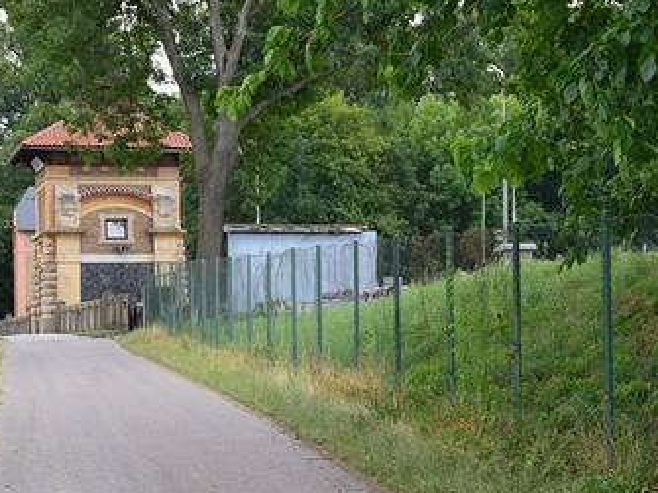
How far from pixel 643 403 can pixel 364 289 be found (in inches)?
285

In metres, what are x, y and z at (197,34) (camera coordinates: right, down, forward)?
(-3.32, -5.36, 34.73)

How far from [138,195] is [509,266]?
4442 cm

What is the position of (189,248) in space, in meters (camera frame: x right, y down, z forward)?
(-7.63, 0.11, 75.15)

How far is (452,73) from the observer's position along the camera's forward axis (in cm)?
3218

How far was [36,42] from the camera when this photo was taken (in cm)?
3371

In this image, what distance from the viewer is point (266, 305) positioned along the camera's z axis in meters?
23.3

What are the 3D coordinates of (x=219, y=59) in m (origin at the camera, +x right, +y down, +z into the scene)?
(-2.63, -4.48, 32.95)

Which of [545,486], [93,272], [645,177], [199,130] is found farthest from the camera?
[93,272]

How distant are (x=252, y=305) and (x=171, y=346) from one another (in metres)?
5.79

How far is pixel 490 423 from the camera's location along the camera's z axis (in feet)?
39.1

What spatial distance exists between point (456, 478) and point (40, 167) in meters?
48.5

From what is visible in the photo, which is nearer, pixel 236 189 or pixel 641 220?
pixel 641 220

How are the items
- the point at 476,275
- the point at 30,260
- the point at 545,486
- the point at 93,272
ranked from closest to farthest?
the point at 545,486, the point at 476,275, the point at 93,272, the point at 30,260

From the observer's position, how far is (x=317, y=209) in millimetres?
73472

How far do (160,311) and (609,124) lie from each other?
3075 centimetres

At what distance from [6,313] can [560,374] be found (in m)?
66.6

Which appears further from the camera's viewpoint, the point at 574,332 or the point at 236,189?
the point at 236,189

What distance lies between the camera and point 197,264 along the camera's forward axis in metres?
31.4

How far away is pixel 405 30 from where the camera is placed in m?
10.1

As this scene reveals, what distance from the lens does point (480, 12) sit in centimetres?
1016

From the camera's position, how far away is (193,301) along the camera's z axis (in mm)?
31499

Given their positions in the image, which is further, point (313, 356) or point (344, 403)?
point (313, 356)
